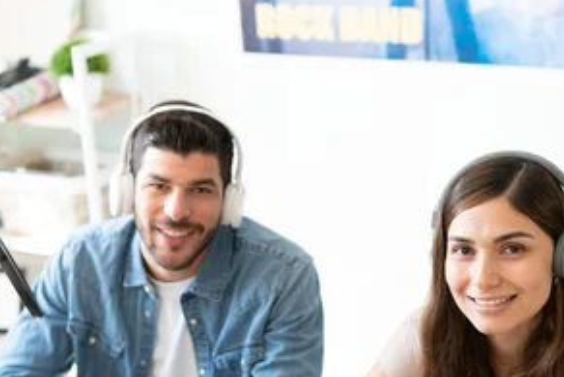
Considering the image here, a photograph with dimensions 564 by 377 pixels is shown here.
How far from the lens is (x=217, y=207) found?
1983mm

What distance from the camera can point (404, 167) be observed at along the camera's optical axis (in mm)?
2809

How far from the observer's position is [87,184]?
2935 mm

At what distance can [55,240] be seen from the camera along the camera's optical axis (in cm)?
302

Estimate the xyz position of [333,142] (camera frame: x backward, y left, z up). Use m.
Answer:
(-2.89, -0.13, 0.12)

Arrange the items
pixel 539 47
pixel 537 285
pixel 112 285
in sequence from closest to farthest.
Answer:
pixel 537 285 < pixel 112 285 < pixel 539 47

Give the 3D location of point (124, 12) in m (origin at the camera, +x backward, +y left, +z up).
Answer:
(-3.05, 0.42, 0.47)

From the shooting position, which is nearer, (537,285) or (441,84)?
(537,285)

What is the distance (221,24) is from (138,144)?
99 centimetres

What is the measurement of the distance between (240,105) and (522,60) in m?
0.77

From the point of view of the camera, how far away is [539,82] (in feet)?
8.49

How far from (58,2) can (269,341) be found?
1.51 metres

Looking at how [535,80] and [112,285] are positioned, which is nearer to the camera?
[112,285]

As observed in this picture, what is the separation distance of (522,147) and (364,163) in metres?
0.41

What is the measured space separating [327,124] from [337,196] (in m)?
0.19

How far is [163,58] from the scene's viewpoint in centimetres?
302

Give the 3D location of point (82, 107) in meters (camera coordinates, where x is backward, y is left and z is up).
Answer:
(-2.83, 0.50, 0.20)

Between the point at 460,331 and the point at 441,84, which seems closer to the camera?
the point at 460,331

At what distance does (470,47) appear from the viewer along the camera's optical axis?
2.62 metres

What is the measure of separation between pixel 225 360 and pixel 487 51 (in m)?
1.05

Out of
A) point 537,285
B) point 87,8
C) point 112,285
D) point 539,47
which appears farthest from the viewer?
point 87,8

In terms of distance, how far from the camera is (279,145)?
296cm

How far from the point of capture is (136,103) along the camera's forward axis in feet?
9.84
